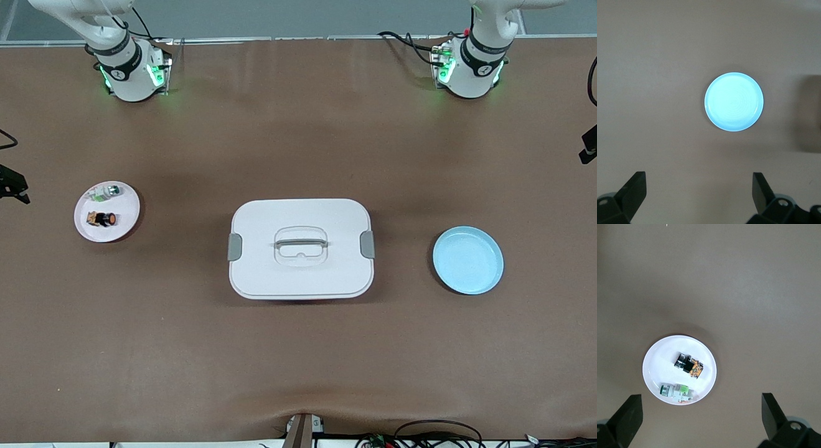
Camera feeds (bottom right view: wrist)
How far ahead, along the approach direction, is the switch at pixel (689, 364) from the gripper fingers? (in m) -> approx. 0.315 metres
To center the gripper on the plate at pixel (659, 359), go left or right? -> left
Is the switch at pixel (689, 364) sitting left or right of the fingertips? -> left
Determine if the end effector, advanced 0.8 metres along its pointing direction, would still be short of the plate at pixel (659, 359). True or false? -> false
